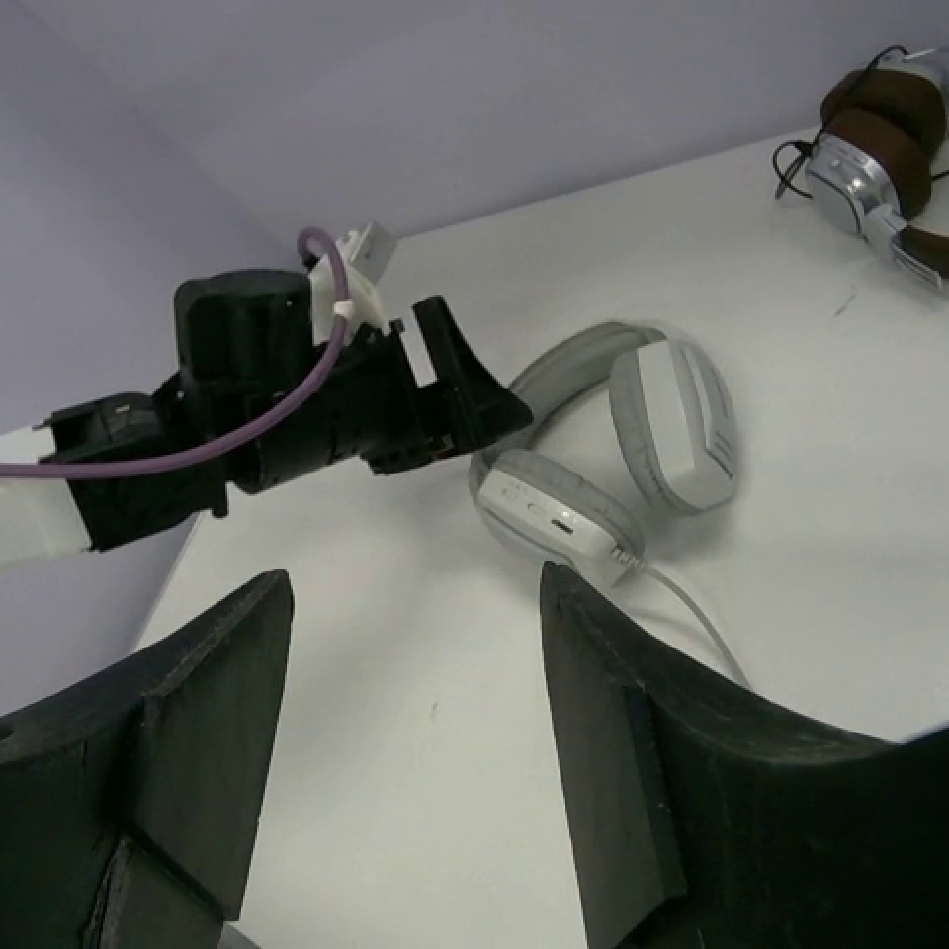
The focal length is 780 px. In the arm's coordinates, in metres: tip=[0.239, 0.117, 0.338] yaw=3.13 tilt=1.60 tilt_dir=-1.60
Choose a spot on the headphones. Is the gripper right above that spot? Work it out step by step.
Headphones: pixel (669, 396)
Going straight down, the gripper lands at: (861, 910)
Gap right in the image: about 0.001 m
Gap up in the image: about 0.257 m
Image right, in the arm's axes = (cos(yaw), sin(yaw)) = (cos(3.13), sin(3.13)) = (-1.000, 0.012)
Image up, in the arm's axes = (-sin(yaw), cos(yaw)) = (-0.012, -1.000)
Move = gap right * image right + gap up * image up = 0.001 * (-1.000, 0.012) + 0.257 * (-0.012, -1.000) = (-0.004, -0.257) m
Goal = tip + move = (0.239, 0.117) + (-0.004, -0.257) = (0.235, -0.140) m
Length of the move = sqrt((-0.004)^2 + (-0.257)^2) = 0.257 m
Lined up (within 0.02 m)? 0.257 >= 0.02, so no
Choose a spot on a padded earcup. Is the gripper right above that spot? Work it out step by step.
Padded earcup: pixel (542, 473)
Going straight down, the gripper lands at: (861, 910)
Gap right in the image: about -0.083 m
Gap up in the image: about 0.235 m
Image right, in the arm's axes = (cos(yaw), sin(yaw)) = (cos(3.13), sin(3.13)) = (-1.000, 0.012)
Image up, in the arm's axes = (-sin(yaw), cos(yaw)) = (-0.012, -1.000)
Move = gap right * image right + gap up * image up = -0.083 * (-1.000, 0.012) + 0.235 * (-0.012, -1.000) = (0.080, -0.236) m
Goal = tip + move = (0.239, 0.117) + (0.080, -0.236) = (0.319, -0.119) m
Length of the move = sqrt(0.080^2 + (-0.236)^2) = 0.249 m
Lined up (within 0.02 m)? 0.249 >= 0.02, so no
